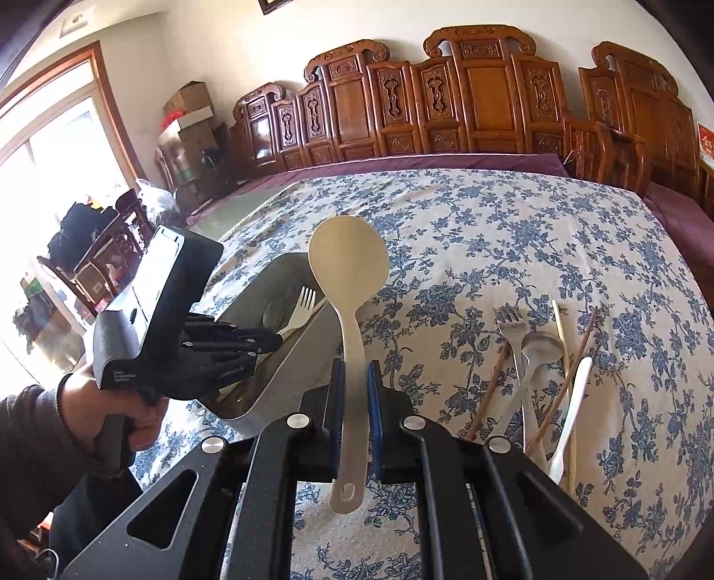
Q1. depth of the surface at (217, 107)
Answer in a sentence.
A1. The surface at (217, 107) lies at roughly 62 inches from the camera.

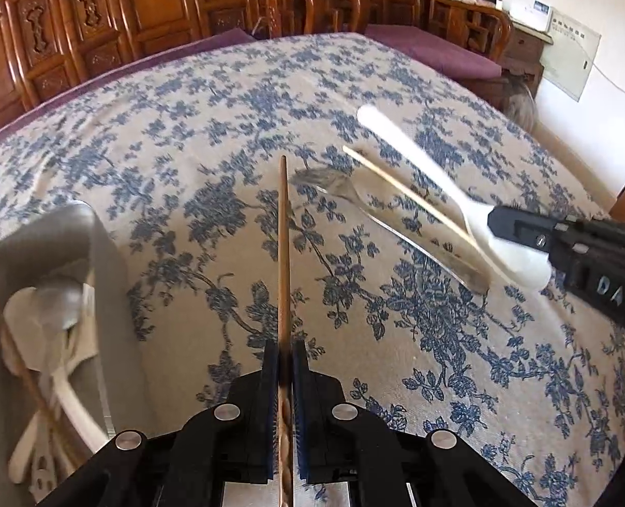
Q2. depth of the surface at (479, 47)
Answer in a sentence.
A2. The surface at (479, 47) lies at roughly 38 inches from the camera.

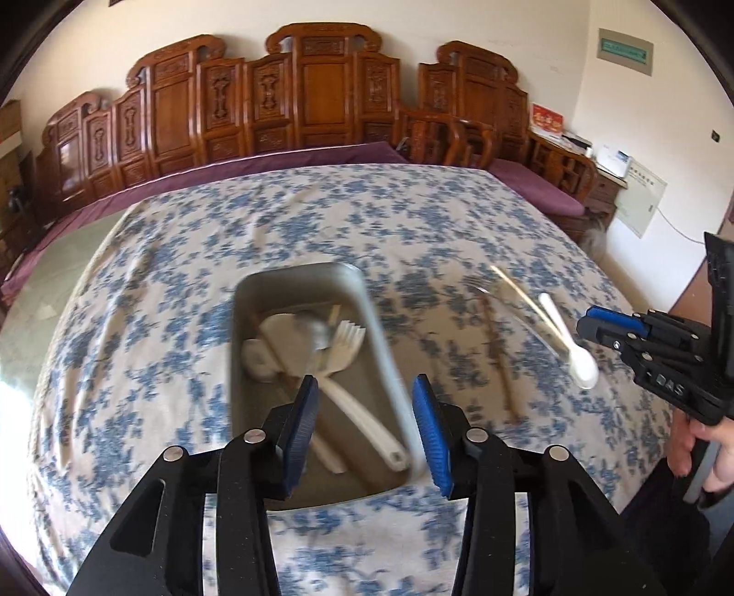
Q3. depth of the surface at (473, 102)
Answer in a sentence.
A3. The surface at (473, 102) lies at roughly 43 inches from the camera.

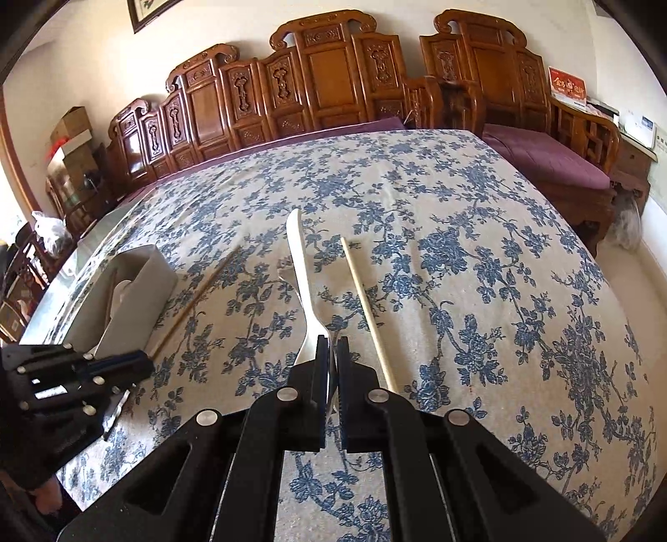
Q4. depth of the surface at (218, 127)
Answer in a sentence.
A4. The surface at (218, 127) lies at roughly 44 inches from the camera.

